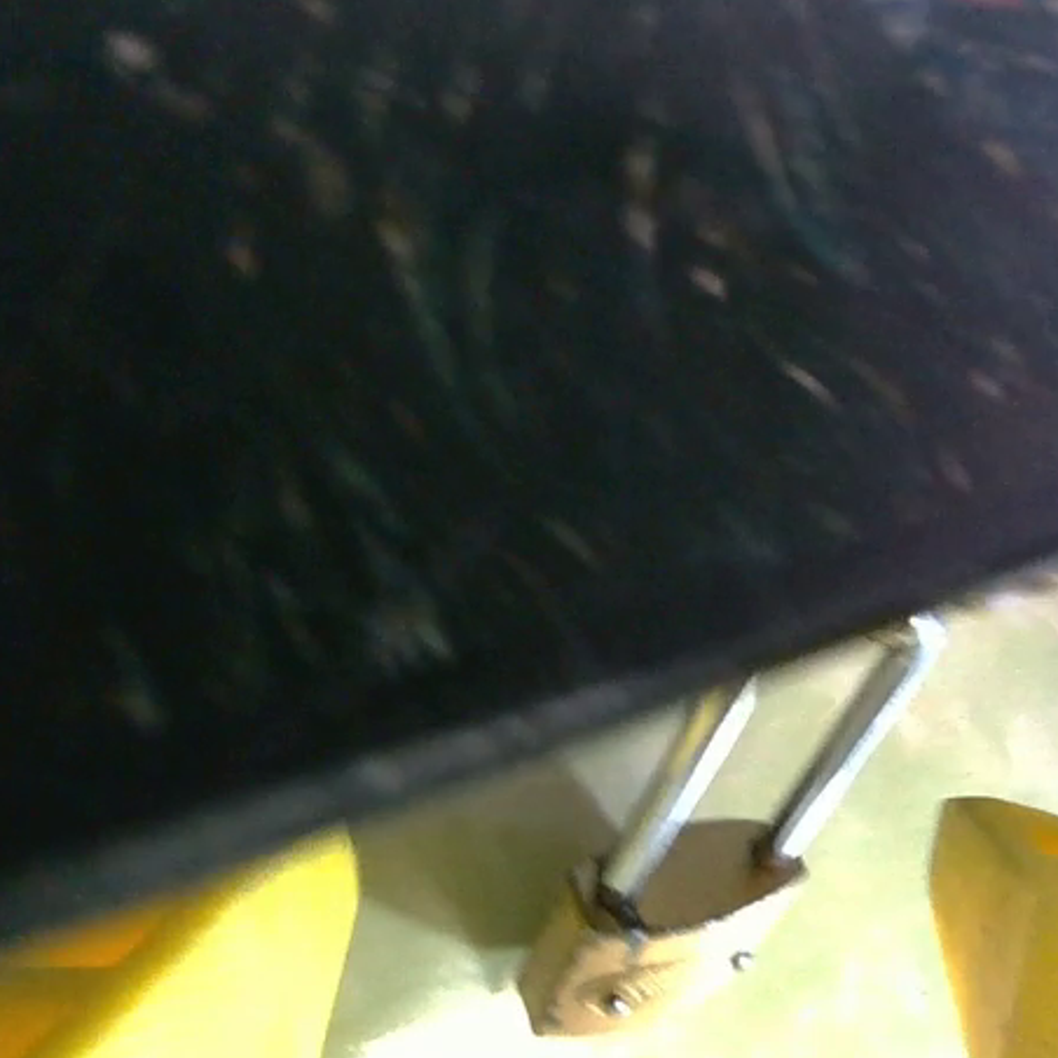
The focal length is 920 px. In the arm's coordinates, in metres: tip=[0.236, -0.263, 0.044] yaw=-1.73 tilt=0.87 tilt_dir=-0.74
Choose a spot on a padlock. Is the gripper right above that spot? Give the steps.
Padlock: pixel (663, 918)
Going straight down, the gripper lands at: (640, 785)
Gap right in the picture ≈ 0.007 m
Gap up in the picture ≈ -0.015 m
Picture right, in the arm's axes = (cos(yaw), sin(yaw)) = (cos(-1.73), sin(-1.73)) = (-0.159, -0.987)
Picture up, in the arm's axes = (-sin(yaw), cos(yaw)) = (0.987, -0.159)
Move = gap right × picture right + gap up × picture up = 0.007 × (-0.159, -0.987) + (-0.015) × (0.987, -0.159) = (-0.016, -0.005) m
Target = tip + move = (0.236, -0.263) + (-0.016, -0.005) = (0.220, -0.268) m
Length of the move = √((-0.016)² + (-0.005)²) = 0.017 m
Lined up (within 0.02 m)? 0.017 < 0.02, so yes
